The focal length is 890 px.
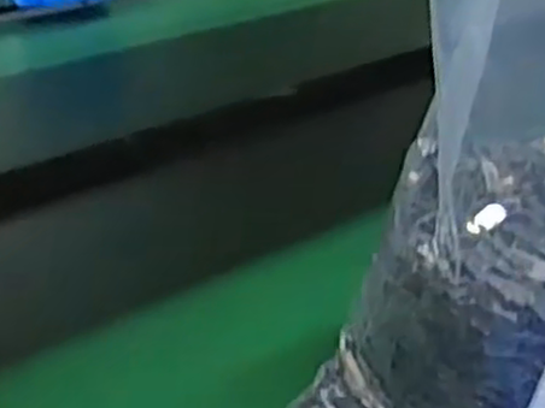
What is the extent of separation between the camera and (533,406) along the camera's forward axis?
41.6 centimetres

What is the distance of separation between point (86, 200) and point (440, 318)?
1.259ft

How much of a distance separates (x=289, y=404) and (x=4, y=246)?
265 millimetres

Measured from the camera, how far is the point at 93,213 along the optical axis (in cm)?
70.8

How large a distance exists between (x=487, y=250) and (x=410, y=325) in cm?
5.6

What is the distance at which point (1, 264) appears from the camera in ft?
2.146

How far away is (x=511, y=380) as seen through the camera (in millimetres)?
413

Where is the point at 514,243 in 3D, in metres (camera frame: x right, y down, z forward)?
(0.114, 0.019, 0.423)

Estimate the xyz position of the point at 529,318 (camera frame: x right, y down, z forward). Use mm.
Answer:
(113, 50, 392)

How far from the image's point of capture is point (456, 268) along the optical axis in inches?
15.50

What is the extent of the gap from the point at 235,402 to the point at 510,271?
7.40 inches

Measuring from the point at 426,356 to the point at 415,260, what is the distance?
0.169ft

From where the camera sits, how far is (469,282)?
0.389 metres

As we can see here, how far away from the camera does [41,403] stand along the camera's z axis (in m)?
0.491

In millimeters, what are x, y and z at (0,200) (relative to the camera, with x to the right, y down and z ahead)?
(-209, -3, 683)

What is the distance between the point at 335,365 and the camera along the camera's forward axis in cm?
51.6

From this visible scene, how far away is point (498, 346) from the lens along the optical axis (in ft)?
1.305
